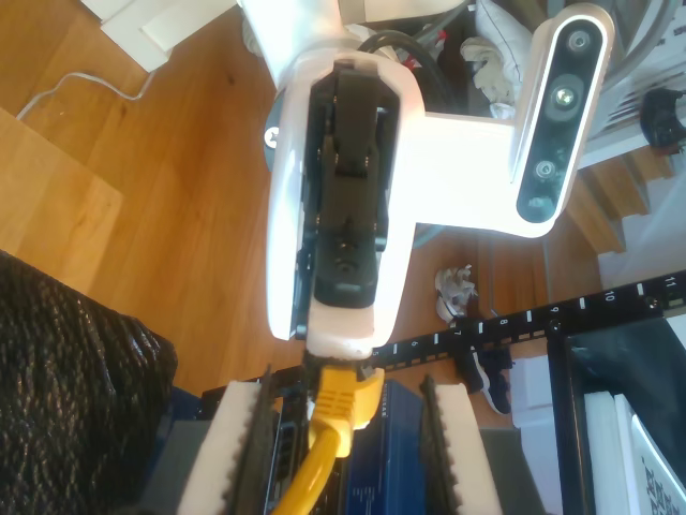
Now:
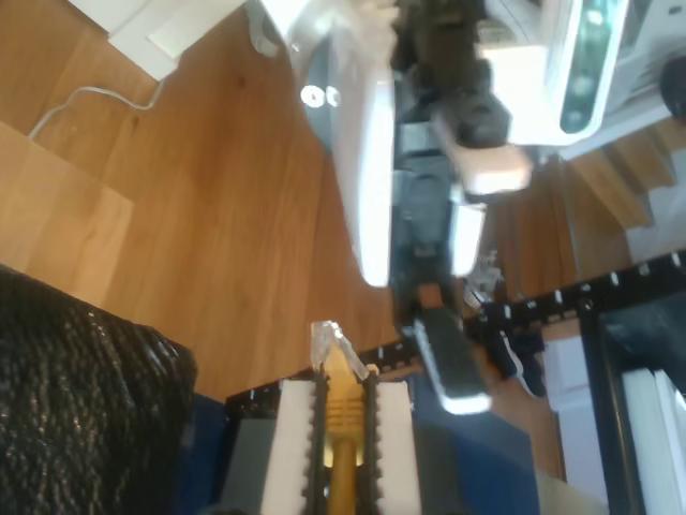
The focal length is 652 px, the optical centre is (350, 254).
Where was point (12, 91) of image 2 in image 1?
[2, 72]
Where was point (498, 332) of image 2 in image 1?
[469, 346]
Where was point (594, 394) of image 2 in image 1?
[556, 413]
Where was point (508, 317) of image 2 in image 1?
[479, 332]
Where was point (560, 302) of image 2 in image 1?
[530, 321]
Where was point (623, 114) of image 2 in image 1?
[602, 140]
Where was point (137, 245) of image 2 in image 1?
[117, 234]
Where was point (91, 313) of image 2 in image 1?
[79, 301]
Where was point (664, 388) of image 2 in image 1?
[622, 412]
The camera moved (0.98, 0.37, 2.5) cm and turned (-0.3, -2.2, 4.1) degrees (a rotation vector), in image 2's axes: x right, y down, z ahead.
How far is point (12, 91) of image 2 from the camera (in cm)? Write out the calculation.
In image 1: (2, 72)
Lens distortion: small
Corrected for the turn = (2, 72) rotated by (0.3, 2.2, -4.1) degrees = (21, 96)
Disparity in x = 21 - 12 = 9 px, too small to triangulate
Depth ~ 165.4 cm
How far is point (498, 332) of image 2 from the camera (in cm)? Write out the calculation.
In image 1: (469, 346)
Lens distortion: small
Corrected for the turn = (469, 346) rotated by (0.3, 2.2, -4.1) degrees = (501, 334)
Disparity in x = 501 - 498 = 3 px, too small to triangulate
Depth ~ 55.6 cm
